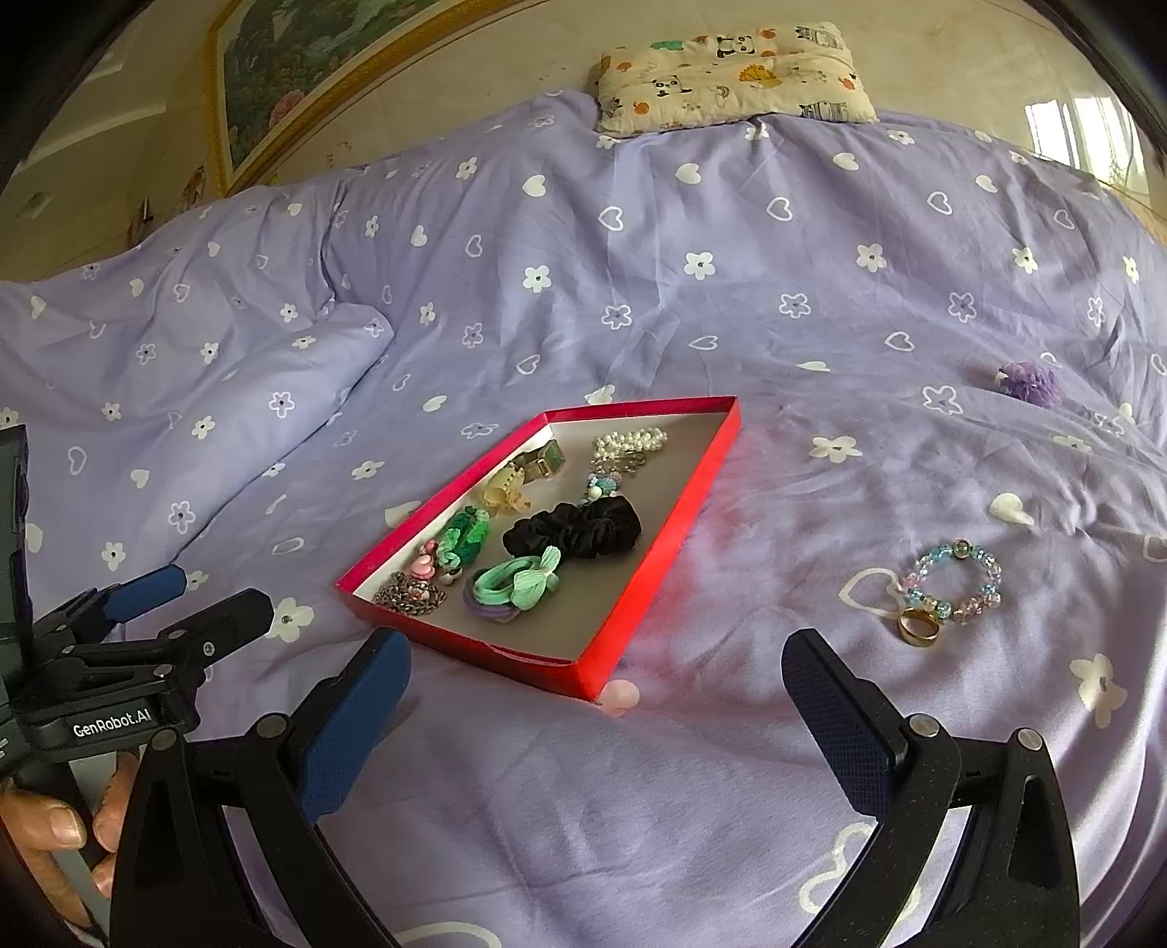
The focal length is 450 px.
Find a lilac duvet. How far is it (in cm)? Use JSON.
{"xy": [237, 399], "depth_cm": 52.4}
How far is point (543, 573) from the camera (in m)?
0.236
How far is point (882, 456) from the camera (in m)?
0.282
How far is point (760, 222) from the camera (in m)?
0.506
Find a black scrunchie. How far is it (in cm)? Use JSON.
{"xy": [602, 528], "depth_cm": 25.8}
